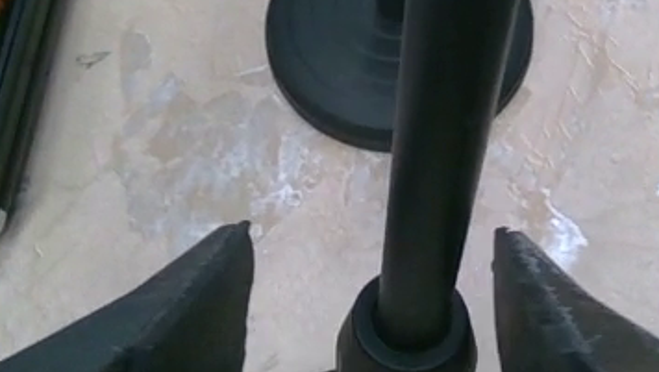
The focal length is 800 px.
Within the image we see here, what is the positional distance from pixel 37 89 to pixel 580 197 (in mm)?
216

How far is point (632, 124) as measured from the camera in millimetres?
303

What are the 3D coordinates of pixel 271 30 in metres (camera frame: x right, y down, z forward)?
(-0.023, -0.063, 0.323)

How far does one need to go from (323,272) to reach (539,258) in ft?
0.584

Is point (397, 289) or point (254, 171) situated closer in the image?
point (397, 289)

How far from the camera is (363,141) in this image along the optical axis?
0.308m

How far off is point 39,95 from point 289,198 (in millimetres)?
114

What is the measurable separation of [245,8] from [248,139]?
0.062 meters

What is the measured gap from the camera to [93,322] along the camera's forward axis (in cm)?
10.3

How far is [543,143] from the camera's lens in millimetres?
305

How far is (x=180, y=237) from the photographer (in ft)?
1.010

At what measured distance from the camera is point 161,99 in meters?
0.330

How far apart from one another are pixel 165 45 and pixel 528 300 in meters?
0.262

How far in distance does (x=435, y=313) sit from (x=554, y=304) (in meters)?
0.024

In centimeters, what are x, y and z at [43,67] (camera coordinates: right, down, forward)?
(-11.3, -4.8, 32.8)

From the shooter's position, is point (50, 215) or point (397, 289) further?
point (50, 215)

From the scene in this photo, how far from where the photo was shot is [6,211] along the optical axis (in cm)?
30.8

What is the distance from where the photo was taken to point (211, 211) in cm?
31.0

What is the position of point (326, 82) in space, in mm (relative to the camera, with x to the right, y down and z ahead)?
(0, -41, 310)

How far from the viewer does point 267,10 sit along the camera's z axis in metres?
0.327
